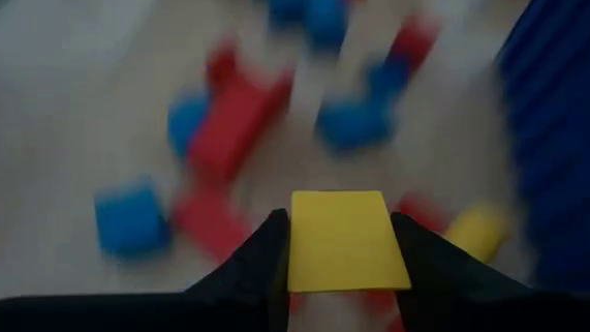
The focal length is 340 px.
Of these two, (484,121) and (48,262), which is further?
(484,121)

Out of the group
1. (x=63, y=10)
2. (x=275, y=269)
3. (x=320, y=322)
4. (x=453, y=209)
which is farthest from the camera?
(x=63, y=10)

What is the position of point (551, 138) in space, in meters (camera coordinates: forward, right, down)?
(0.214, 0.168, -0.018)

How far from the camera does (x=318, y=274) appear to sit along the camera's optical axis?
8.7 cm

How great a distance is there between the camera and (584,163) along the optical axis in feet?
0.595

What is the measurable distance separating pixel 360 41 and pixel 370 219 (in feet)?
0.825

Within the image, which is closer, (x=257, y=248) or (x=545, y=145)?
(x=257, y=248)

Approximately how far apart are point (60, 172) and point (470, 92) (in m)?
0.324

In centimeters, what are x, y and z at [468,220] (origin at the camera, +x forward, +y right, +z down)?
(19.9, 10.5, 3.3)

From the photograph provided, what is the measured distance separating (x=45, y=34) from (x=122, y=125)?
11.7 centimetres

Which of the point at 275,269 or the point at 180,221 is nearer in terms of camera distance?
the point at 275,269

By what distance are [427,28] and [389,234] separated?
248 mm

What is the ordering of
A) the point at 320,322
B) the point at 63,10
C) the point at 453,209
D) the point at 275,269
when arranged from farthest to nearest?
1. the point at 63,10
2. the point at 453,209
3. the point at 320,322
4. the point at 275,269

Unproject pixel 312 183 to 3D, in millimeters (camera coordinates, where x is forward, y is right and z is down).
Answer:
(233, 12, 12)

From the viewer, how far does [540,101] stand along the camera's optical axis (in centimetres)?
23.3

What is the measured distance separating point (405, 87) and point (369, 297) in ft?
0.594

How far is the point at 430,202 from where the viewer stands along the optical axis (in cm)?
23.5

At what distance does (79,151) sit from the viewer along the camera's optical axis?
0.227m

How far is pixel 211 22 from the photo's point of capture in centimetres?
30.5

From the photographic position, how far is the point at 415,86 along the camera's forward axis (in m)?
0.290

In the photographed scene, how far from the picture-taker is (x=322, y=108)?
24.1 centimetres

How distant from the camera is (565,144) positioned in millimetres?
198

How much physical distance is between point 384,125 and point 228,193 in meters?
0.125
